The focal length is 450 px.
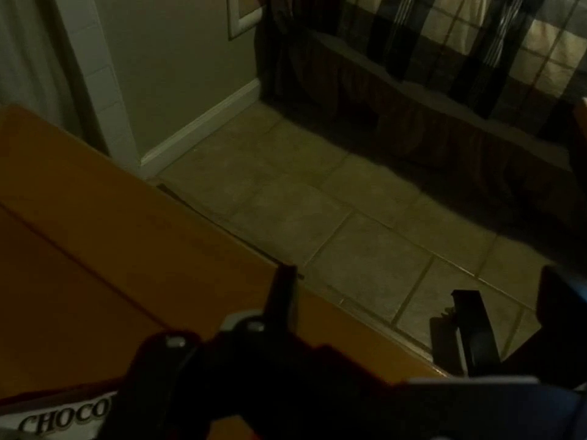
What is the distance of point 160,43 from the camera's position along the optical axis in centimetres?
130.6

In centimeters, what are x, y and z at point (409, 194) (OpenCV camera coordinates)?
(42.7, -9.5, 161.2)

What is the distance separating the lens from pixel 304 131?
1792 millimetres

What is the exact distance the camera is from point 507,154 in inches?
57.34

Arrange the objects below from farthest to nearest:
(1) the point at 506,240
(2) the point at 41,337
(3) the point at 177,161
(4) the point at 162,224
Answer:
(3) the point at 177,161, (1) the point at 506,240, (4) the point at 162,224, (2) the point at 41,337

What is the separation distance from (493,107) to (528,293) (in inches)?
23.89

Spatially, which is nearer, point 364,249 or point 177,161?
point 364,249

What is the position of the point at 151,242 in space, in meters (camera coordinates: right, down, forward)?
(-0.105, 0.017, 0.346)

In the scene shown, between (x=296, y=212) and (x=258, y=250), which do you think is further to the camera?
(x=296, y=212)

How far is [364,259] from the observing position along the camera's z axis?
1424 millimetres

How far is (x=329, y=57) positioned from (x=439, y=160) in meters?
0.565

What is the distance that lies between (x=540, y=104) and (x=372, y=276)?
2.373 feet

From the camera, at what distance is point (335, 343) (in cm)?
30.4

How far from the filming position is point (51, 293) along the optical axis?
31.8 cm

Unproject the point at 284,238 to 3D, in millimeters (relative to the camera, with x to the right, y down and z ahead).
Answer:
(-27, 59, 1457)

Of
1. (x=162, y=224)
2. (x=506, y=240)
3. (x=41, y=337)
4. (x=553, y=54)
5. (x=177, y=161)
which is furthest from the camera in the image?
(x=177, y=161)

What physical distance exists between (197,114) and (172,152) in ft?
0.527

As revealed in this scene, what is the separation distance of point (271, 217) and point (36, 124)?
110.0 centimetres

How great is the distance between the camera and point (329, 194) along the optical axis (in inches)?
62.56

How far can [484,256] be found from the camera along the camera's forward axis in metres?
1.452

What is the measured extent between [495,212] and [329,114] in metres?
0.763

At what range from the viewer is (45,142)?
40.4cm

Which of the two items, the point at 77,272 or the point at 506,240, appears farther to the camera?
the point at 506,240
